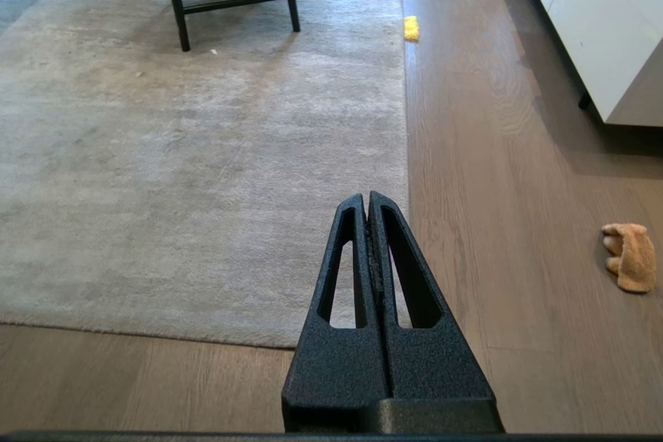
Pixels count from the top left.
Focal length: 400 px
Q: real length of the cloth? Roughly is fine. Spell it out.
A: One hundred forty-one millimetres.
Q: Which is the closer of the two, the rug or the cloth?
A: The cloth.
